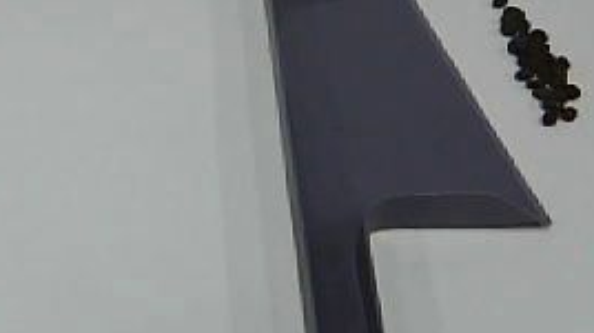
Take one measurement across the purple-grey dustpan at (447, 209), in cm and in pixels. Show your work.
Physical size ≈ 11.5 cm
Opposite edges: (294, 228), (536, 199)
Size in pixels = sqrt((536 - 294)^2 + (228 - 199)^2) = 244 px
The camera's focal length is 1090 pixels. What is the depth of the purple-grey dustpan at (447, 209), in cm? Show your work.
Distance from the camera = focal length * physical size / size in pixels = 1090 * 11.5 / 244 = 51.4 cm
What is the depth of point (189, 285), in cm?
47.3
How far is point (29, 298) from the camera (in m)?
0.468
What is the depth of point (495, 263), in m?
0.483
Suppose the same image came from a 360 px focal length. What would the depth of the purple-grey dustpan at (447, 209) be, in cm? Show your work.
Distance from the camera = focal length * physical size / size in pixels = 360 * 11.5 / 244 = 17.0 cm
